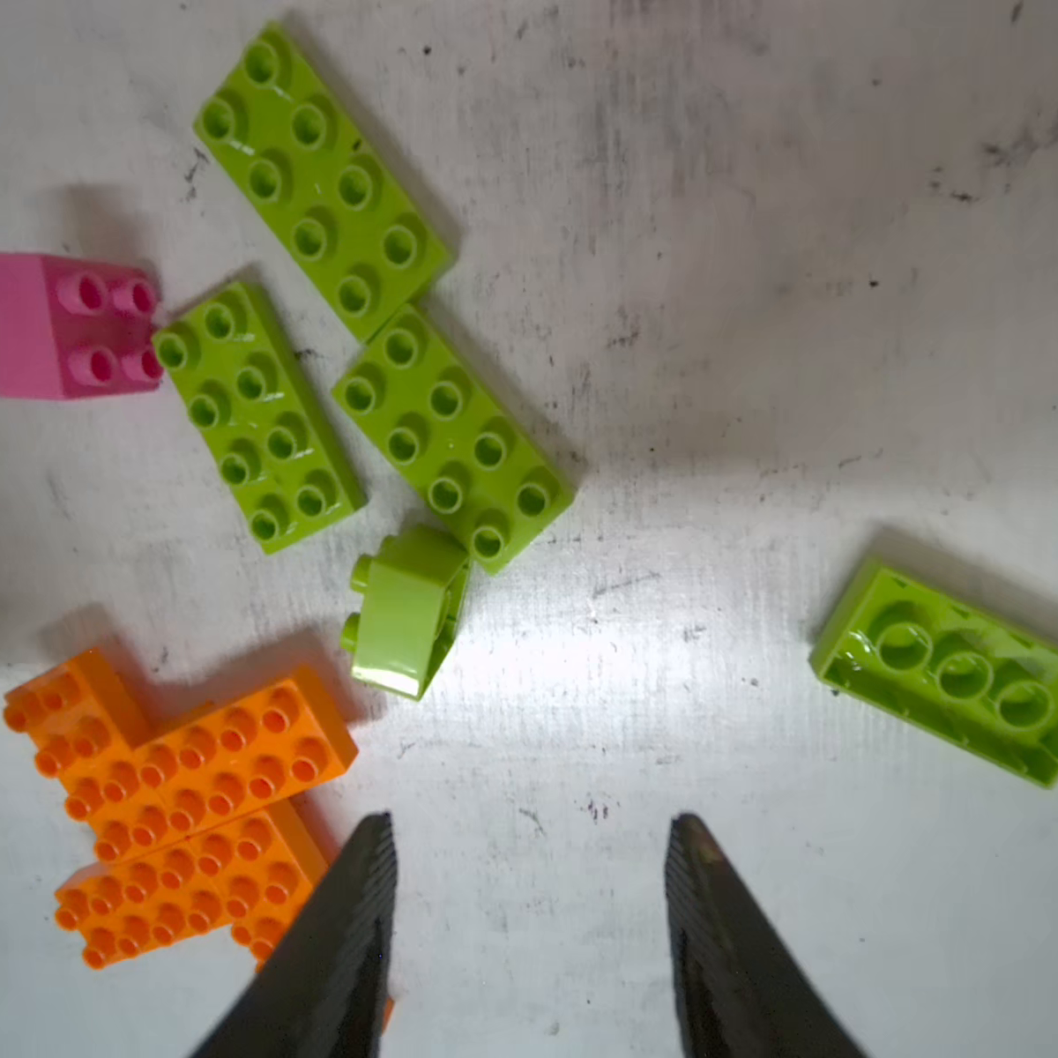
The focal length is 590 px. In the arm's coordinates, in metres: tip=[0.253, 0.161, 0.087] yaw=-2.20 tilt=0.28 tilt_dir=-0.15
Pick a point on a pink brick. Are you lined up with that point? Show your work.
Pink brick: at (66, 314)
Going straight down, the gripper lands at: (570, 635)
Offset right in the image ≈ -0.123 m
Offset up in the image ≈ 0.085 m
Image right, in the arm's axes = (cos(yaw), sin(yaw)) = (cos(-2.20), sin(-2.20)) = (-0.589, -0.808)
Image up, in the arm's axes = (-sin(yaw), cos(yaw)) = (0.808, -0.589)
Move = offset right * image right + offset up * image up = -0.123 * (-0.589, -0.808) + 0.085 * (0.808, -0.589) = (0.141, 0.049) m
New position = tip + move = (0.253, 0.161) + (0.141, 0.049) = (0.394, 0.210) m
Length of the move = sqrt(0.141^2 + 0.049^2) = 0.149 m
Lined up (within 0.02 m)? 0.149 >= 0.02, so no
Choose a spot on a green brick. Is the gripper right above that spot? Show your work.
Green brick: at (930, 659)
Going straight down, the gripper lands at: (570, 635)
Offset right in the image ≈ 0.094 m
Offset up in the image ≈ 0.004 m
Image right, in the arm's axes = (cos(yaw), sin(yaw)) = (cos(-2.20), sin(-2.20)) = (-0.589, -0.808)
Image up, in the arm's axes = (-sin(yaw), cos(yaw)) = (0.808, -0.589)
Move = offset right * image right + offset up * image up = 0.094 * (-0.589, -0.808) + 0.004 * (0.808, -0.589) = (-0.052, -0.078) m
New position = tip + move = (0.253, 0.161) + (-0.052, -0.078) = (0.201, 0.083) m
Length of the move = sqrt((-0.052)^2 + (-0.078)^2) = 0.094 m
Lined up (within 0.02 m)? 0.094 >= 0.02, so no
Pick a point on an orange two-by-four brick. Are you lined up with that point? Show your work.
Orange two-by-four brick: at (248, 751)
Going straight down, the gripper lands at: (570, 635)
Offset right in the image ≈ -0.095 m
Offset up in the image ≈ -0.032 m
Image right, in the arm's axes = (cos(yaw), sin(yaw)) = (cos(-2.20), sin(-2.20)) = (-0.589, -0.808)
Image up, in the arm's axes = (-sin(yaw), cos(yaw)) = (0.808, -0.589)
Move = offset right * image right + offset up * image up = -0.095 * (-0.589, -0.808) + (-0.032) * (0.808, -0.589) = (0.030, 0.096) m
New position = tip + move = (0.253, 0.161) + (0.030, 0.096) = (0.283, 0.257) m
Length of the move = sqrt(0.030^2 + 0.096^2) = 0.101 m
Lined up (within 0.02 m)? 0.101 >= 0.02, so no
